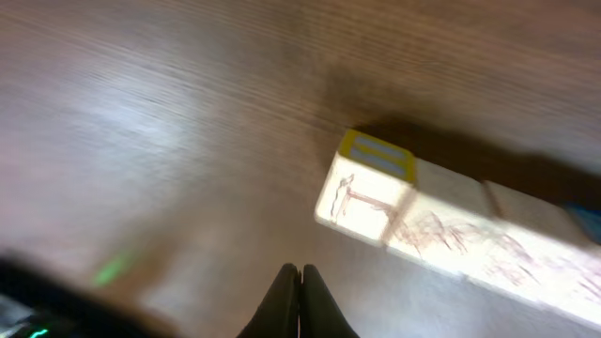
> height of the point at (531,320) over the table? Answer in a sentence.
Measured up from the table, the point at (531,320) is at 0.0 inches.
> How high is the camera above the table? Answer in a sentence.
The camera is 5.1 inches above the table.
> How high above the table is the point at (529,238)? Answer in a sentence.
Relative to the table, the height of the point at (529,238) is 1.2 inches.
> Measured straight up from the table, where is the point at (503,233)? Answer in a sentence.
Relative to the table, the height of the point at (503,233) is 1.3 inches.
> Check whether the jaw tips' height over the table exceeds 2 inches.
yes
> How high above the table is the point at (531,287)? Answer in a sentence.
The point at (531,287) is 1.2 inches above the table.
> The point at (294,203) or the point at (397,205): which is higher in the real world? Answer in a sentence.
The one that's higher is the point at (397,205).
